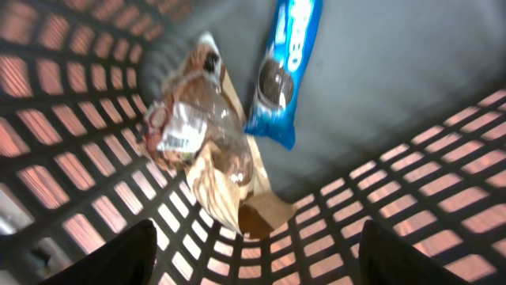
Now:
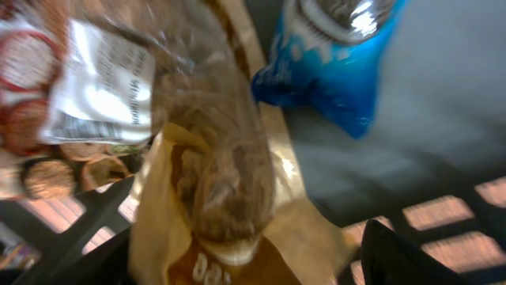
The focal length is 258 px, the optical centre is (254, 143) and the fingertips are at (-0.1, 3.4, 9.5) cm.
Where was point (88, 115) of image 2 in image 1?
[181, 136]
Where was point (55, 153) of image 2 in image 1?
[160, 155]
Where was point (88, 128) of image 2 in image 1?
[178, 142]
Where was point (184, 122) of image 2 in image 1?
[215, 141]
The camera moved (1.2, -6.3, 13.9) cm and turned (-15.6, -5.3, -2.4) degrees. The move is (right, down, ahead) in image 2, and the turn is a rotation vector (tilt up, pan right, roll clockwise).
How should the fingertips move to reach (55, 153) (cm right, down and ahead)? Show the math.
Same point in image 1: (160, 155)
Lens distortion: small
Corrected for the turn = (160, 155) rotated by (15.6, 5.3, 2.4) degrees = (185, 81)
Parallax in x = 185 - 55 = 130 px
Pixels from centre = 185 - 254 = -69 px
Depth = (focal length × move right - pixels from centre × move ahead) / parallax = (258 × 1.2 - (-69) × 13.9) / 130 = (309.6 - (-959.1)) / 130 = 1268.7 / 130 = 9.8 cm
Right of the camera = (x - centre x) × depth / focal length = (55 - 254) × 9.8 / 258 = -7.6 cm
Down from the camera = (y - centre y) × depth / focal length = (153 - 143) × 9.8 / 258 = 0.4 cm
Offset = (right, down, depth) - fingertips = (-7.6, 0.4, 9.8) - (-0.1, 3.4, 9.5) = (-7.5, -3.0, 0.3) cm
Between the fingers? no
